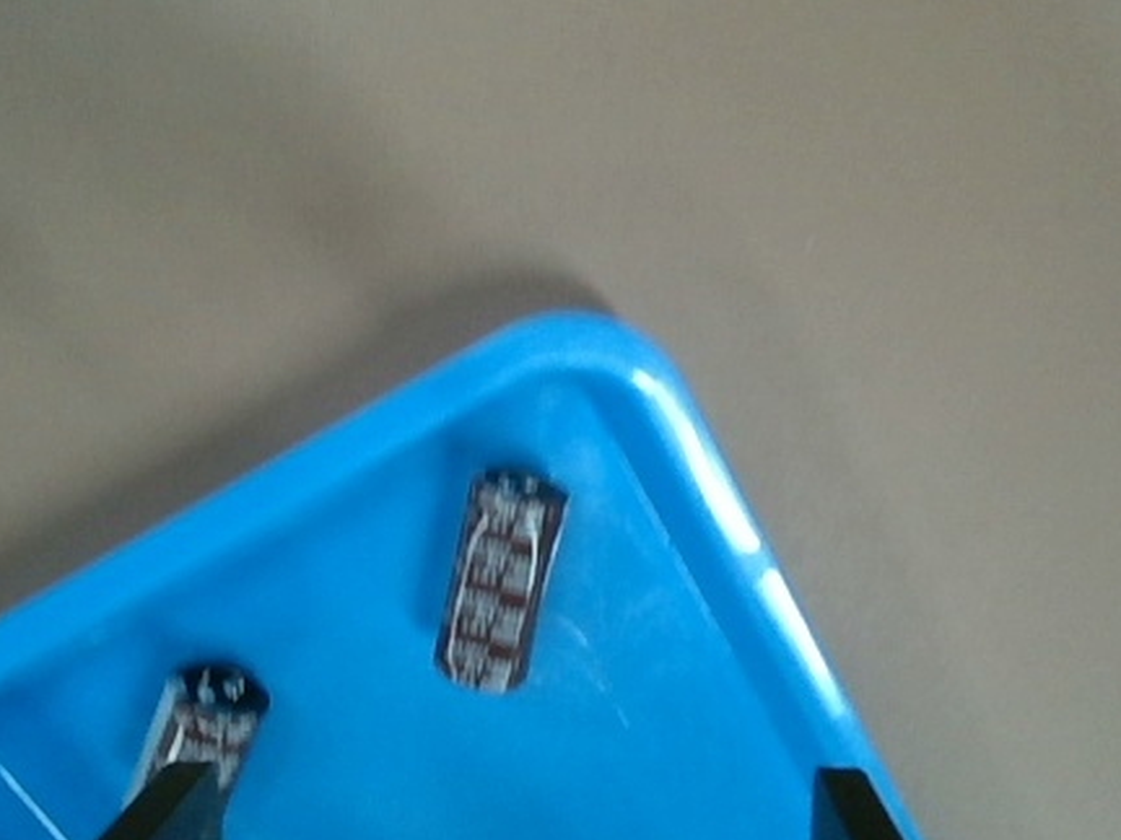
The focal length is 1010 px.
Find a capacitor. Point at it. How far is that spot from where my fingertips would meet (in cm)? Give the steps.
Where the fingertips would meet: pixel (516, 821), depth ≈ 16.4 cm
Capacitor: pixel (211, 724), depth ≈ 28.2 cm
Forward = object depth - fingertip depth = 28.2 - 16.4 = 11.8 cm
Right of the fingertips ≈ -9.3 cm
Down from the fingertips ≈ 1.8 cm
Straight-line distance = √(forward² + right² + down²) = √(11.8² + (-9.3)² + 1.8²) = 15.1 cm
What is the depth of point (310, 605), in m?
0.31
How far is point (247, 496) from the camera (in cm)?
26.4
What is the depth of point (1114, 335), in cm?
32.7
